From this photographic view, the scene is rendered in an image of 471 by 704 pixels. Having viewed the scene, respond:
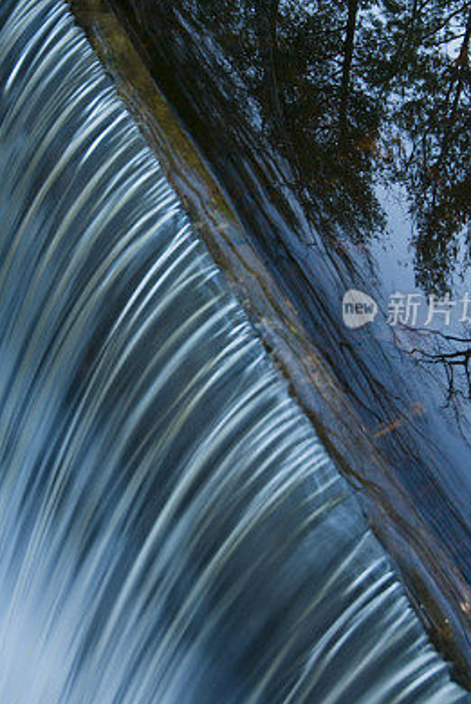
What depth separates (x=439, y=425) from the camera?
2004 mm

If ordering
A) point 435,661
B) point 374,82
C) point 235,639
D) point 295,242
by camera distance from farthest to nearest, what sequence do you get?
point 374,82 > point 295,242 > point 235,639 > point 435,661

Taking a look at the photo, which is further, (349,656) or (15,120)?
(15,120)

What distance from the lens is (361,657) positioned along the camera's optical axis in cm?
151

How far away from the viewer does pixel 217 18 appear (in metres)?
2.90

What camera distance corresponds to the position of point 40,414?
7.50 feet

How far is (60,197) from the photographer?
2.29m

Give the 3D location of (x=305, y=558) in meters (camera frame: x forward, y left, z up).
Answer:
(1.61, -0.09, -0.27)

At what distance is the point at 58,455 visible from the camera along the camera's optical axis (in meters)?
2.20

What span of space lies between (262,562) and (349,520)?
0.15 m

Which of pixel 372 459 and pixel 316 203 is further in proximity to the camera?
pixel 316 203

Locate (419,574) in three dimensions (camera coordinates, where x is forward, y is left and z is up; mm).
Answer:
(1554, -228, -277)

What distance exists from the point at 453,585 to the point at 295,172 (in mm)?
1106

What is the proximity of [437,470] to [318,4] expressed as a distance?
1.45 metres

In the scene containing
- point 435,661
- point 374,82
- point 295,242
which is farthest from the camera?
point 374,82

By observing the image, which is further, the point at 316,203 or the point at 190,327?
the point at 316,203

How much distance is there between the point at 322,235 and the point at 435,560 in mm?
873

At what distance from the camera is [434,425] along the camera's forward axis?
6.57 ft

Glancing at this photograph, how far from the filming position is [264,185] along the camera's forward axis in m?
2.44

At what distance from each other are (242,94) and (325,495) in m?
1.30

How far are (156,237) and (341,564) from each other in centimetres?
73

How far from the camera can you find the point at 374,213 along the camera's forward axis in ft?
7.92

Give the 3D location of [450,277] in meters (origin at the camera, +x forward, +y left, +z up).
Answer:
(2.30, -0.40, 0.14)
